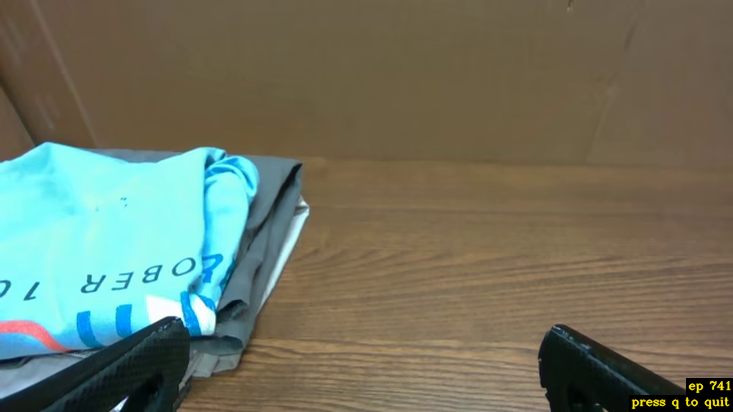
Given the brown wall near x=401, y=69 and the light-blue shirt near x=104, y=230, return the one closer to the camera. The light-blue shirt.
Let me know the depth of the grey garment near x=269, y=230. Approximately 35.2 centimetres.
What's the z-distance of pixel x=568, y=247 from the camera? Approximately 41.8 centimetres.
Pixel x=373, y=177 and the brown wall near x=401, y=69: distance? Approximately 16.1 centimetres.
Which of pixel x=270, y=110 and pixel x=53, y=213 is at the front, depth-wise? Pixel x=53, y=213.
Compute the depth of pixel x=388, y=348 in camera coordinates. Approximately 29.3 centimetres.
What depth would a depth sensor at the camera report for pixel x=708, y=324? Approximately 32.5 centimetres.
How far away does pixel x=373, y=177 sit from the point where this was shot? Approximately 55.0 centimetres.
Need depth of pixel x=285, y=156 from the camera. Approximately 61.0 centimetres.
